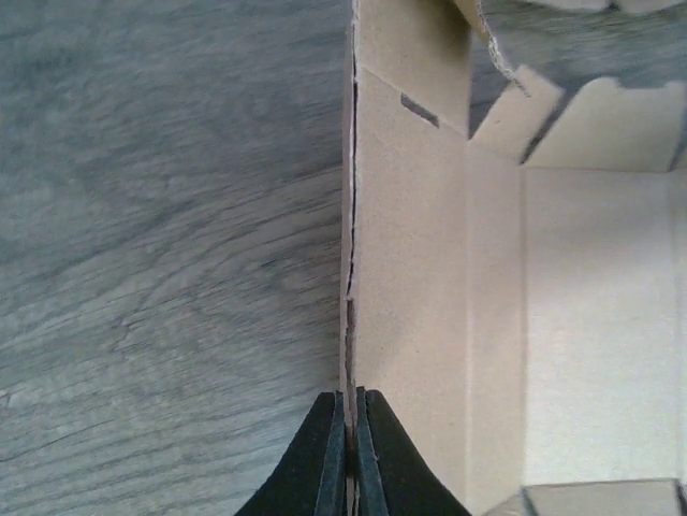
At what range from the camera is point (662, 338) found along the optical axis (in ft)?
0.732

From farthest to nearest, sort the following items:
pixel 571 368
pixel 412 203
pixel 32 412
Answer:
pixel 571 368
pixel 32 412
pixel 412 203

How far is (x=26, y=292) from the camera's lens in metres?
0.198

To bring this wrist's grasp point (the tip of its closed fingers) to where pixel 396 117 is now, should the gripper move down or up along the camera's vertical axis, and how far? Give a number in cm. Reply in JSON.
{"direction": "up", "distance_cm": 8.2}

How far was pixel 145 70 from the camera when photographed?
20.7 cm

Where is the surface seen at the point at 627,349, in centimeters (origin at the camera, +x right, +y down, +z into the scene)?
(15.0, 4.7, 22.3)

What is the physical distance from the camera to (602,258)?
0.737ft

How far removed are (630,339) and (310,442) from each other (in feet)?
0.725

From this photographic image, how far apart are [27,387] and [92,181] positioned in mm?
103

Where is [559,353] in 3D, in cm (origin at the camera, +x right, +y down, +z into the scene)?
(11.3, 4.9, 22.2)

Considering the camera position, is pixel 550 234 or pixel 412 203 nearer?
pixel 412 203

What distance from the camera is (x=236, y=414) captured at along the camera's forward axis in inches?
8.16

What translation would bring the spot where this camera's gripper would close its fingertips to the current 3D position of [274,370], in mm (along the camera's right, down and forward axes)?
(-37, 19, 115)

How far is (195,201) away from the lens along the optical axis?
20.8 centimetres

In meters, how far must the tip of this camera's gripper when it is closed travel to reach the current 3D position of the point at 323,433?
0.025

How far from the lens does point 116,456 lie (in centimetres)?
20.0

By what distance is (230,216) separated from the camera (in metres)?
0.210

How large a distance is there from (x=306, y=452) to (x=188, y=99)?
0.642ft

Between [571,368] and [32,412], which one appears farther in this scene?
[571,368]

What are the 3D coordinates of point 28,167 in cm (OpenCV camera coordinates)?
(-15.4, -4.5, 20.0)

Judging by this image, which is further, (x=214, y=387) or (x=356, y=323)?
(x=214, y=387)

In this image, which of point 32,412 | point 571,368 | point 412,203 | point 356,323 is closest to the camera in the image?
point 356,323

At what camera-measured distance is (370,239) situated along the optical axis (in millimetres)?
126

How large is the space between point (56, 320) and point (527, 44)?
28.3 cm

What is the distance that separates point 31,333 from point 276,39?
188 mm

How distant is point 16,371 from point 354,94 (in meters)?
0.202

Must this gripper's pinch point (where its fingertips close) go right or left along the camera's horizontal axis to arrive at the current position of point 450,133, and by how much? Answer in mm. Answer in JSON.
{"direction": "right", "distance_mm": 42}
